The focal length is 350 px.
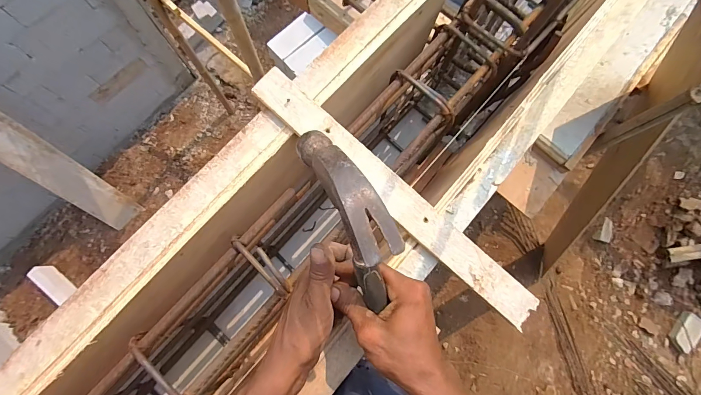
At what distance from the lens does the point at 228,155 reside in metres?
0.402

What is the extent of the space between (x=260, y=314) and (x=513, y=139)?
1.238ft

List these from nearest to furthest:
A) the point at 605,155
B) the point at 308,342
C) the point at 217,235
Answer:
the point at 308,342 < the point at 217,235 < the point at 605,155

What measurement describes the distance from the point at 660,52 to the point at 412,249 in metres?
1.798

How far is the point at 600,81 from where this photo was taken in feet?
4.799

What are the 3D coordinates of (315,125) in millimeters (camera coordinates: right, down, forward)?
(-41, -83, 405)

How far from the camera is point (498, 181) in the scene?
41.7 cm

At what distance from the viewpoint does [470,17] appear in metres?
0.502

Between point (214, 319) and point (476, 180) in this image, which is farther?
point (214, 319)

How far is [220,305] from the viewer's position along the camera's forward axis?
0.627m

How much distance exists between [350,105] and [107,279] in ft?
1.215

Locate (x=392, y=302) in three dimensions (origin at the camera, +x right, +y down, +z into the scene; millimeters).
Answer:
(35, 88, 293)

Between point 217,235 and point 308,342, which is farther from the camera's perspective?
point 217,235

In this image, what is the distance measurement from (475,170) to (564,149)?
118.8cm

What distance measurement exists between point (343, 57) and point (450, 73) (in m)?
0.379

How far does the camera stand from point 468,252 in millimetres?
386

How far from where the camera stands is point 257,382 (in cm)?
29.7

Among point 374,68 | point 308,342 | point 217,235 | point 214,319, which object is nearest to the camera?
point 308,342

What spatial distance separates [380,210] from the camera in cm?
20.2

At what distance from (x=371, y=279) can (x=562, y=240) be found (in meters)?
2.628

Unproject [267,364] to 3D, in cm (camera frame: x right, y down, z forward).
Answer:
(-7.2, 14.4, 30.0)

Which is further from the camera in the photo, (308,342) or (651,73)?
(651,73)

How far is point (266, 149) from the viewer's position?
408 millimetres
